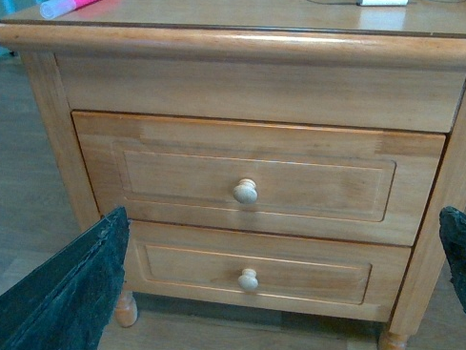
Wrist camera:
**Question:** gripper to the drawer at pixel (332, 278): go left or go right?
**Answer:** right

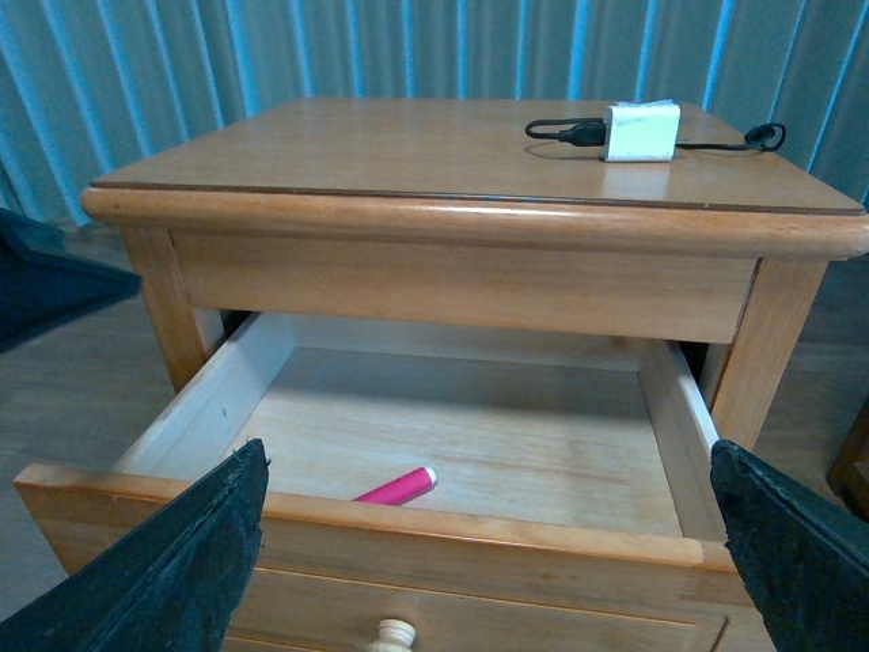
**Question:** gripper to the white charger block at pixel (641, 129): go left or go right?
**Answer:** right

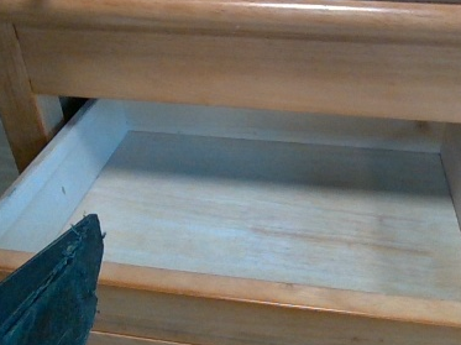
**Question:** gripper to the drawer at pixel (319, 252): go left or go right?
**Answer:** right

